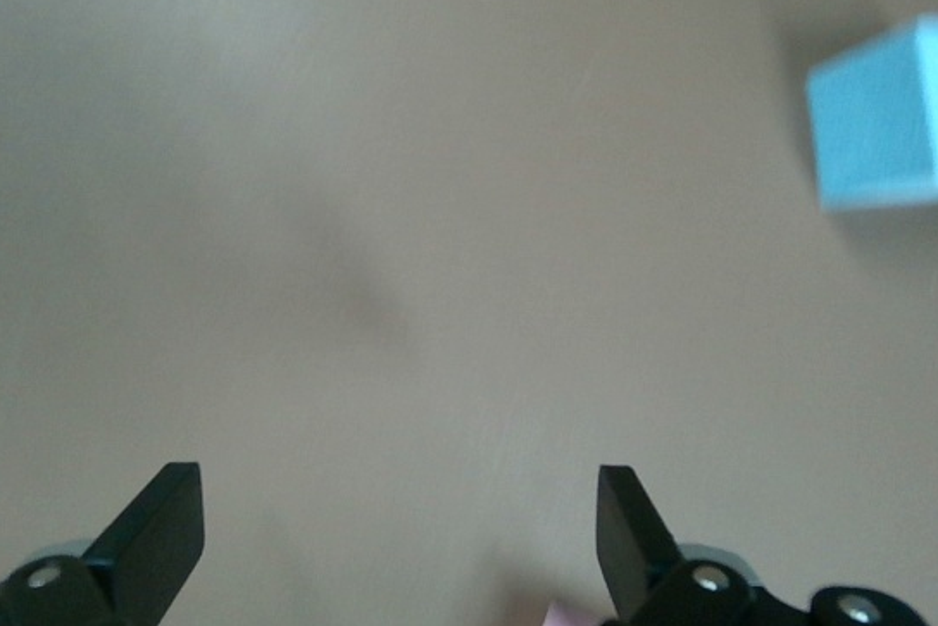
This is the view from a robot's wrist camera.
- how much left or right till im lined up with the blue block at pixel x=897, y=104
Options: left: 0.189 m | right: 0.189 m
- right: 0.189 m
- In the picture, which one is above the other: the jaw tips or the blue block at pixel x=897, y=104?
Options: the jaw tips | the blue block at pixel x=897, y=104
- the blue block at pixel x=897, y=104
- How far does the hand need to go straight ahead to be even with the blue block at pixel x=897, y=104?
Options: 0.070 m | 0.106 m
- 0.106 m
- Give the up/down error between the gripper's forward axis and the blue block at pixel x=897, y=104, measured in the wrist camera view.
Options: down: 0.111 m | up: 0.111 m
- up: 0.111 m
